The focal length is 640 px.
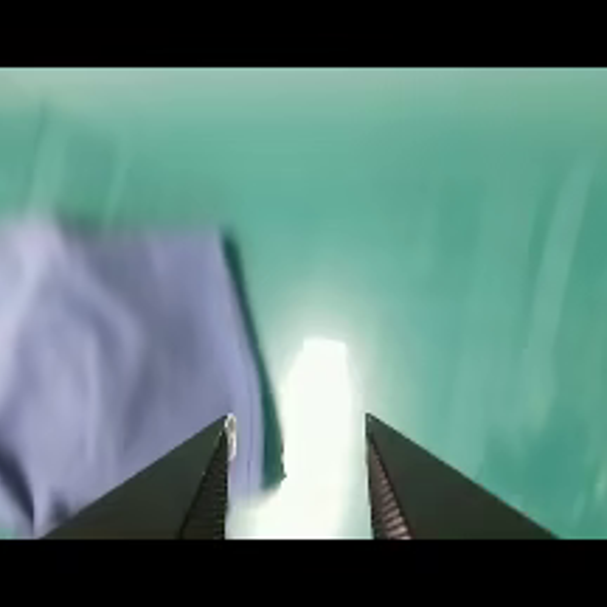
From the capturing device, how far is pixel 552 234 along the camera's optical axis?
1.363 ft

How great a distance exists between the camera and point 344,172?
470 mm

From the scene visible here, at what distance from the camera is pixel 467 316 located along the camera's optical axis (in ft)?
1.391

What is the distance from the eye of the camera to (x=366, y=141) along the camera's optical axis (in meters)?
0.469

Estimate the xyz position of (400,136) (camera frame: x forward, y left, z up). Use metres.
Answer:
(0.461, -0.067, 0.116)

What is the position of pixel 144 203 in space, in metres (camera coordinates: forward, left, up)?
(0.519, 0.128, 0.081)

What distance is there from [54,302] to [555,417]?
0.367 meters

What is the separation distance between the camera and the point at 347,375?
17.44 inches

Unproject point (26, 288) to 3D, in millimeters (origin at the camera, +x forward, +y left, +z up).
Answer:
(505, 222, 13)

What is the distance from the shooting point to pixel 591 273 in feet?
1.324

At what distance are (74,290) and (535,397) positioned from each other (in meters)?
0.339

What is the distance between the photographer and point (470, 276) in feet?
1.403

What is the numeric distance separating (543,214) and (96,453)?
1.186 feet

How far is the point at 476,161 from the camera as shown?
440 mm

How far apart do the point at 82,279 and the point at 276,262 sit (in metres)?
0.153

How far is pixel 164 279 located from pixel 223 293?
48 mm

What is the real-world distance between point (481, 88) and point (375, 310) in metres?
0.164

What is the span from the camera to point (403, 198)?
452mm
